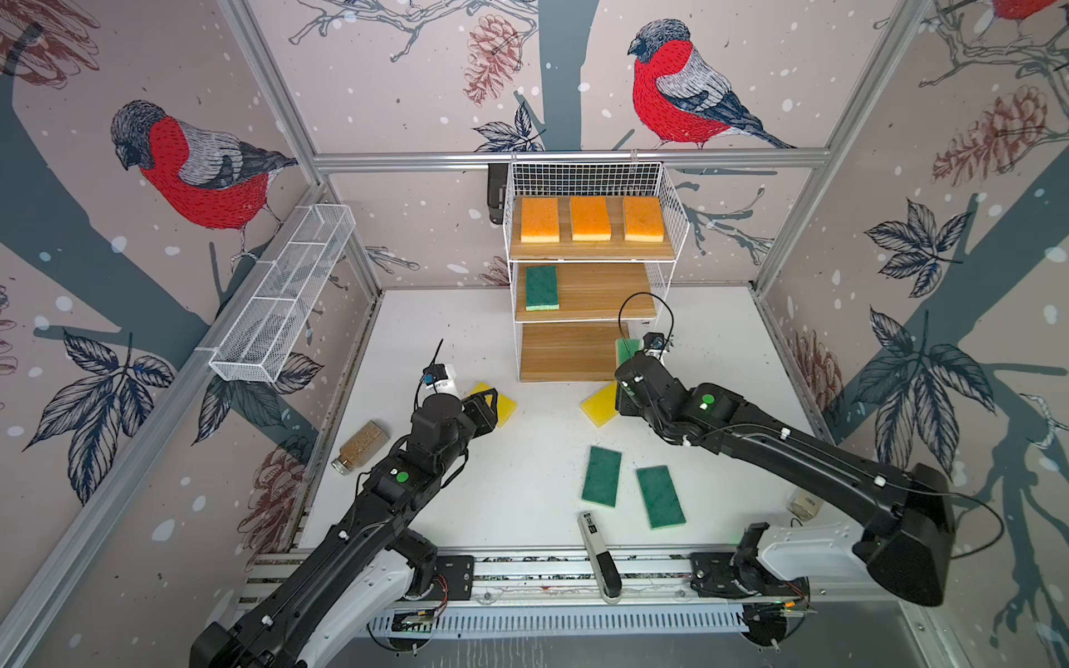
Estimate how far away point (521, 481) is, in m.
0.867
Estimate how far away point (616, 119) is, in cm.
91.1
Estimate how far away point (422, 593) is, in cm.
67.2
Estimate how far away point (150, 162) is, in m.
0.589
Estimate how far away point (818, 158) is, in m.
0.936
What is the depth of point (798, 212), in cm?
105.8
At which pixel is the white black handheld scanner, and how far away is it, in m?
(609, 582), 0.693 m
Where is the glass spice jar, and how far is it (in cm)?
(367, 441), 87.8 cm
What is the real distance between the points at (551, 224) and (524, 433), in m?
0.490
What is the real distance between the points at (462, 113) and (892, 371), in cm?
102.2
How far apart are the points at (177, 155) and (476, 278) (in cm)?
73.1
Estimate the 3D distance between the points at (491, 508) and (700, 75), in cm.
100.3
